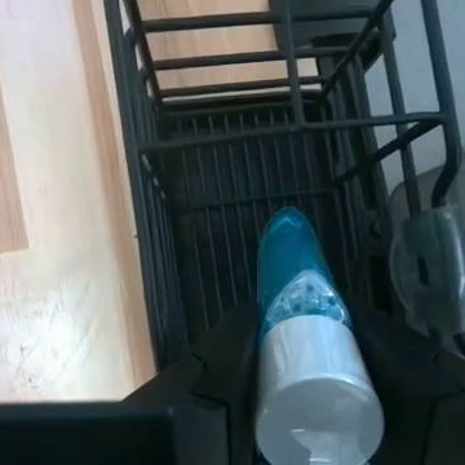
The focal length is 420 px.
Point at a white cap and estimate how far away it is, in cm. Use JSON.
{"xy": [319, 421], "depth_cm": 7.2}
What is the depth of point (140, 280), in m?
0.180
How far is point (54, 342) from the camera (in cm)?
17.2
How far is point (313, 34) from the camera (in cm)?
19.1
